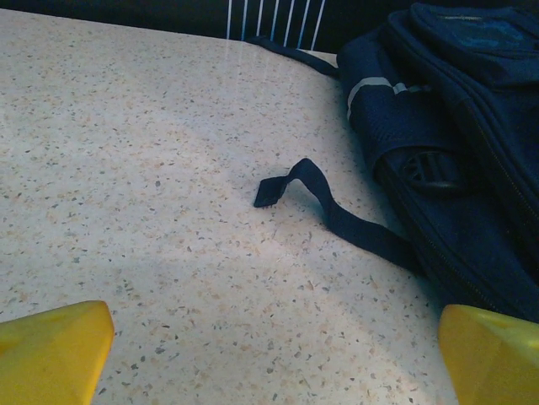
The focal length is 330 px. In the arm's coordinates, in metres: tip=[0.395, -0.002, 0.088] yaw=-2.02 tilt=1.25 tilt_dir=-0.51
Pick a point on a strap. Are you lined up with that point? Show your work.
Strap: at (337, 218)
Spot straight below the gripper: (244, 393)
Offset right in the image ≈ 0.054 m
Offset up in the image ≈ 0.107 m
Image right, in the arm's axes = (cos(yaw), sin(yaw)) = (cos(-2.02), sin(-2.02)) = (-0.434, -0.901)
Image up, in the arm's axes = (-sin(yaw), cos(yaw)) = (0.901, -0.434)
Move = offset right × image right + offset up × image up = 0.054 × (-0.434, -0.901) + 0.107 × (0.901, -0.434) = (0.073, -0.095) m
New position = tip + move = (0.395, -0.002) + (0.073, -0.095) = (0.468, -0.097) m
Distance to move = √(0.073² + (-0.095)²) = 0.120 m
Lined up (within 0.02 m)? 0.120 ≥ 0.02, so no
